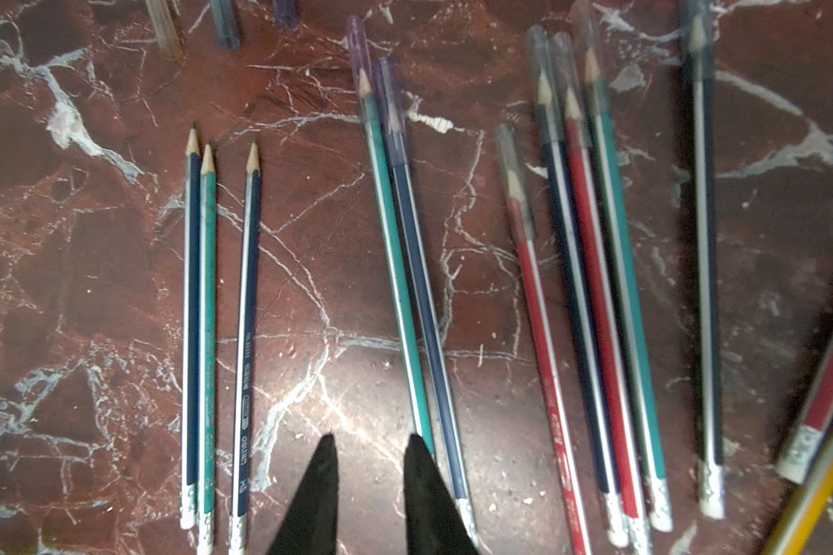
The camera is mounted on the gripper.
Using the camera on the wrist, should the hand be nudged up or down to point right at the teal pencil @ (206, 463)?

Shift down, then it points at the teal pencil @ (206, 463).

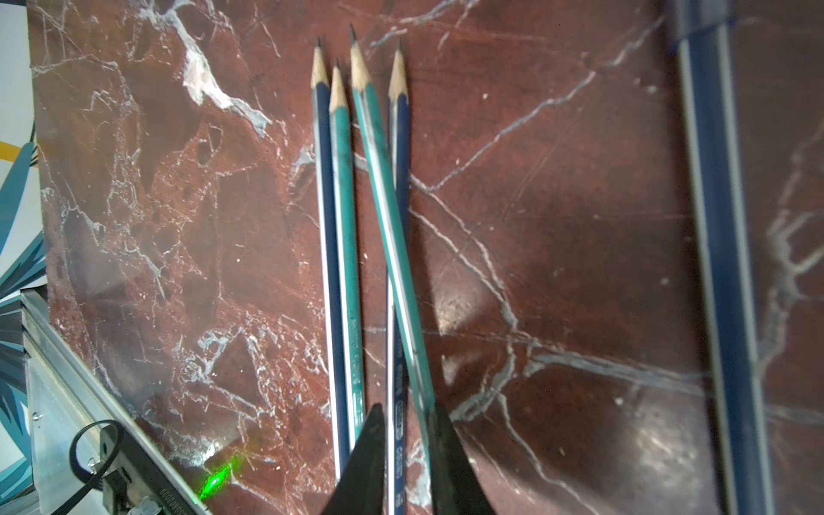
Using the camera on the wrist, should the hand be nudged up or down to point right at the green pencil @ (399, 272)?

Shift up, then it points at the green pencil @ (399, 272).

